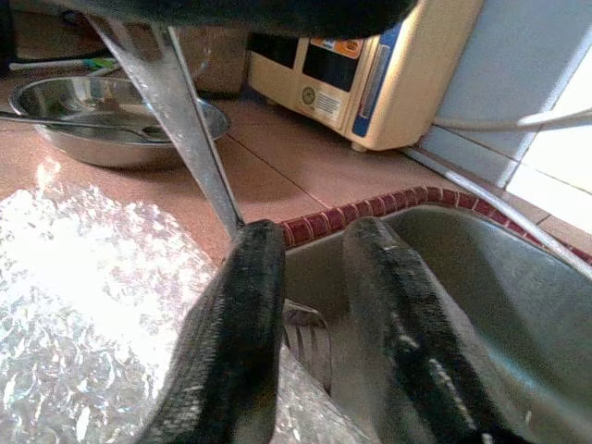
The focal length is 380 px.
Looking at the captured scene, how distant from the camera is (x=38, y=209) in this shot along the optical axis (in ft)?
0.49

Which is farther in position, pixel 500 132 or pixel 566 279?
pixel 500 132

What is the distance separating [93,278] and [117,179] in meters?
0.14

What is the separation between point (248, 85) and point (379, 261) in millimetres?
469

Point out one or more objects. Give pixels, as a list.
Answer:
- metal utensil (186, 121)

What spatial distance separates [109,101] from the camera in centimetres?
33.7

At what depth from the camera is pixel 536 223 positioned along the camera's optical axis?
384 millimetres

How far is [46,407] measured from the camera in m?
0.10

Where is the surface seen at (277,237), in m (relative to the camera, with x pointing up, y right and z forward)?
(-0.005, -0.004, 0.090)

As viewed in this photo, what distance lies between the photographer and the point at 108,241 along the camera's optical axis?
0.16m

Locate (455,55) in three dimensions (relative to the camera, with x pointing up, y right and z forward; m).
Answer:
(0.182, 0.178, 0.410)

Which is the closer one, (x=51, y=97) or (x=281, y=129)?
(x=51, y=97)

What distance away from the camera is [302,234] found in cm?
27.3

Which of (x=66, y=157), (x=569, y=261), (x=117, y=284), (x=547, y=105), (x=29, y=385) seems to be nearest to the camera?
(x=29, y=385)

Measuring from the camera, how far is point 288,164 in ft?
1.17

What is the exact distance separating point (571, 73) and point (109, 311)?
1.547 feet

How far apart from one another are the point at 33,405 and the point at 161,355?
0.04 metres

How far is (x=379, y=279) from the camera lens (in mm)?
71
